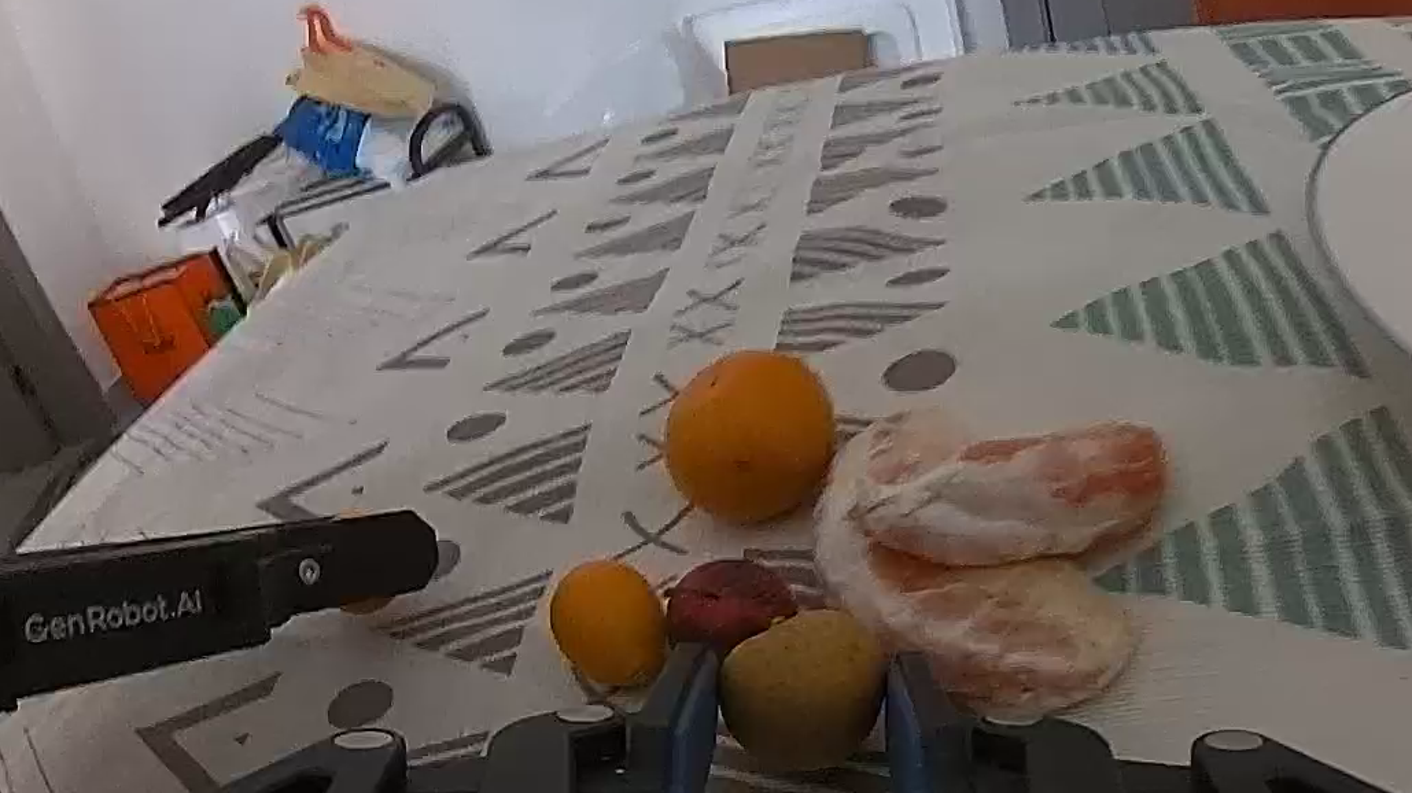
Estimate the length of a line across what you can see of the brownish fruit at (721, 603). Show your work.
Real span: about 2.3 cm
Opposite edges: (669, 634), (774, 573)
Apparent span = sqrt((774 - 669)^2 + (634 - 573)^2) = 121 px
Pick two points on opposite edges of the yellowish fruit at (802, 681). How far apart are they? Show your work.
Real span: about 2.2 cm
Opposite edges: (802, 612), (802, 770)
Apparent span = 770 - 612 = 158 px
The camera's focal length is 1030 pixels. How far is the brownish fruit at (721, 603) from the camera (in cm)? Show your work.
Distance = focal length * real span / apparent span = 1030 * 2.3 / 121 = 19.6 cm
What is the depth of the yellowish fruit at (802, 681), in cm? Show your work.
Distance = focal length * real span / apparent span = 1030 * 2.2 / 158 = 14.3 cm
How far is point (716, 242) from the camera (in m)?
0.351
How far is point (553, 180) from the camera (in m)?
0.468
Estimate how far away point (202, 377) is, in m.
0.399
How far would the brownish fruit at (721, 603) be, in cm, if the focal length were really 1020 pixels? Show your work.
Distance = focal length * real span / apparent span = 1020 * 2.3 / 121 = 19.4 cm
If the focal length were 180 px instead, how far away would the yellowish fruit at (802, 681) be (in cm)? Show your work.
Distance = focal length * real span / apparent span = 180 * 2.2 / 158 = 2.5 cm
